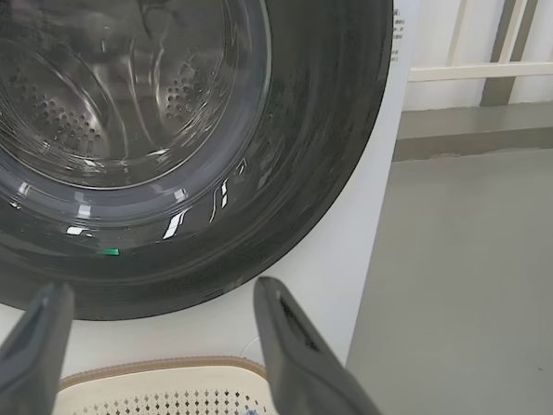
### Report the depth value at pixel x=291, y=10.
378mm

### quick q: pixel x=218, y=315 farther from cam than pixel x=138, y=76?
Yes

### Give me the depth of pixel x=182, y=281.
452mm

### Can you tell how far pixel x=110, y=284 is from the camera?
433mm

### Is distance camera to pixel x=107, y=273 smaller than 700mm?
Yes

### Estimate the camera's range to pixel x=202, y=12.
408mm

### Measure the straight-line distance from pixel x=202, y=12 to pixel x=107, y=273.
260mm

